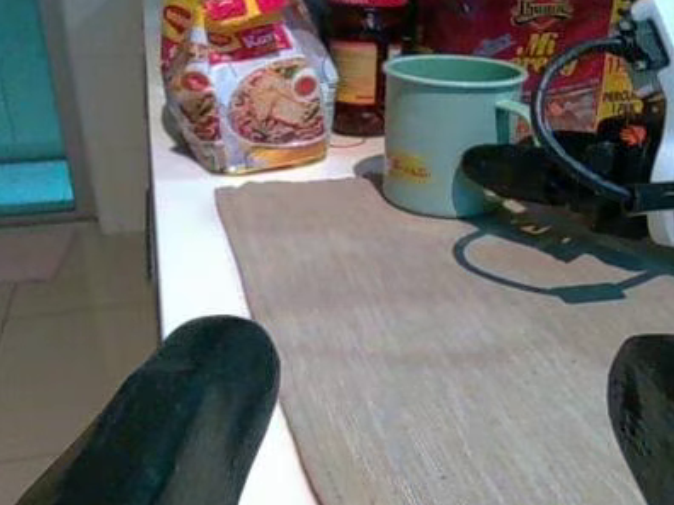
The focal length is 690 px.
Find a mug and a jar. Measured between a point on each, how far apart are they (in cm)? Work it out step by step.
Mug: pixel (446, 131), depth ~ 38.7 cm
Jar: pixel (366, 31), depth ~ 51.4 cm
Difference across the image ~ 11.5 cm
Depth difference = 51.4 - 38.7 = 12.7 cm
Straight-line distance = sqrt(difference across the image**2 + depth difference**2) = sqrt(11.5**2 + 12.7**2) = 17.1 cm
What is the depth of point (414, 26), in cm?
52.4
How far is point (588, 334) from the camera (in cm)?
30.2
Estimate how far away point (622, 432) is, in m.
0.103
